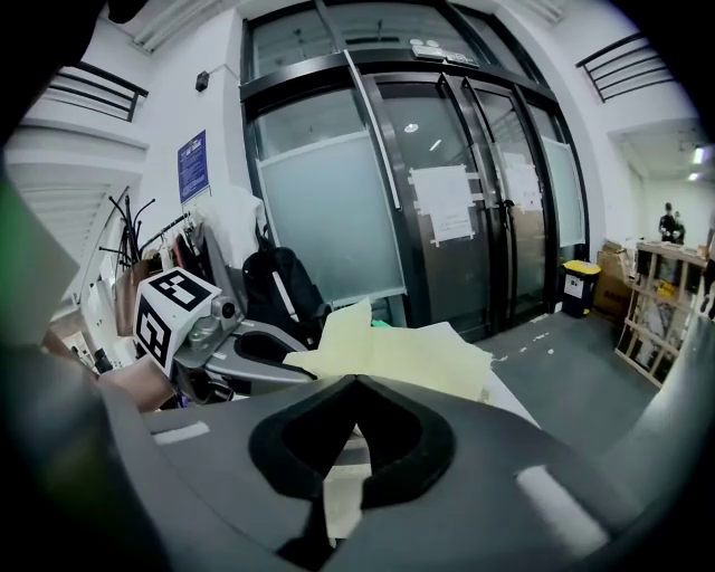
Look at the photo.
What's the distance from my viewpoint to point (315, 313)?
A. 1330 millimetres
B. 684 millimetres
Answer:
B.
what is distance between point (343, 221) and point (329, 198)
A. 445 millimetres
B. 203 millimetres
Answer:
B.
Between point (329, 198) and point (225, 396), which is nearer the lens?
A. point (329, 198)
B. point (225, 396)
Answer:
B.
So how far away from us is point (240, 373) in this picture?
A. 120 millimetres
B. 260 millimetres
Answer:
A.
